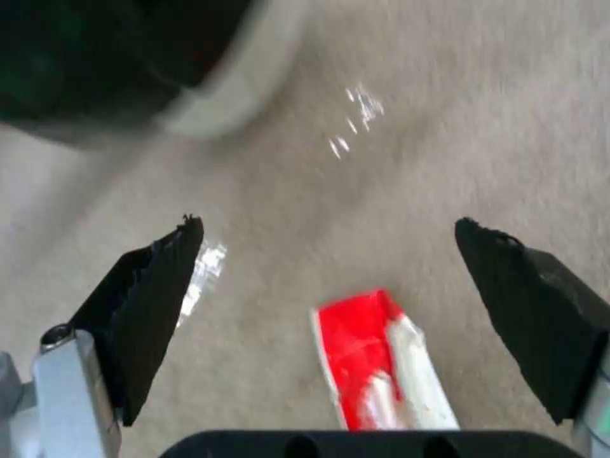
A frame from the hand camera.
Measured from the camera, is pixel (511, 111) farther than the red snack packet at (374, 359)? yep
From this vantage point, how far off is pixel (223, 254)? Depth: 34.5 cm.
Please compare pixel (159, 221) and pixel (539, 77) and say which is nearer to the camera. Pixel (539, 77) is the nearer one.
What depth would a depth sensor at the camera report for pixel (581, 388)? About 7.3 cm.
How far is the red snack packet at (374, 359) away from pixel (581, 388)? Roughly 18.0 cm.
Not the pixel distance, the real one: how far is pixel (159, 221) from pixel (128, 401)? Approximately 33.7 cm.
